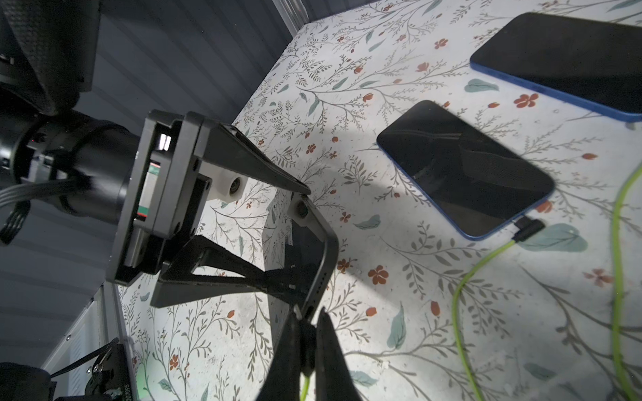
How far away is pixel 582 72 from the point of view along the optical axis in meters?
0.199

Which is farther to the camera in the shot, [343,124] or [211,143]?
[343,124]

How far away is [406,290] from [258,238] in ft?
0.625

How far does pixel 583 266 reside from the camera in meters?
0.152

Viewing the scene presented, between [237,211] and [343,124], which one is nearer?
[343,124]

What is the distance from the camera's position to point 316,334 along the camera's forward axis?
81 millimetres

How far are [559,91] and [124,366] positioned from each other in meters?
0.568

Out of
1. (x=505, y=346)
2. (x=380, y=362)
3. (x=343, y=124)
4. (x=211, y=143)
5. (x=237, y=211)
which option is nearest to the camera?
(x=211, y=143)

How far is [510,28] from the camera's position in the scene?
255 millimetres

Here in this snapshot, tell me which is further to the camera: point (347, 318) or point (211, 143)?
point (347, 318)

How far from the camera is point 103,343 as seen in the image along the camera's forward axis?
1.187 feet

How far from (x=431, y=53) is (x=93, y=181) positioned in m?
0.373

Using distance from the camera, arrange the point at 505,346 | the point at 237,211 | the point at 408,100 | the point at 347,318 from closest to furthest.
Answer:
the point at 505,346, the point at 347,318, the point at 408,100, the point at 237,211

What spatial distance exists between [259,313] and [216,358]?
0.065 metres

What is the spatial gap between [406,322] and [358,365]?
1.94 inches

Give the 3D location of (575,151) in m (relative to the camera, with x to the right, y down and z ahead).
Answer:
(0.193, -0.035, 0.183)

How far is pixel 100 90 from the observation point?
40.4cm

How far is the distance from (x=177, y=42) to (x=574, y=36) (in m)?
0.614

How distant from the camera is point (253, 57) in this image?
58.8 cm

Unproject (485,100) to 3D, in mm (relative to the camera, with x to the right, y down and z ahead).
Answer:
(167, -95, 240)

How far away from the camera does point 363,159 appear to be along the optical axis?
0.923 ft

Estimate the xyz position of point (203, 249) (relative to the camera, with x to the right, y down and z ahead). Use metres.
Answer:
(-0.089, 0.034, 0.169)

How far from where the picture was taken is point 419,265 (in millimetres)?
197
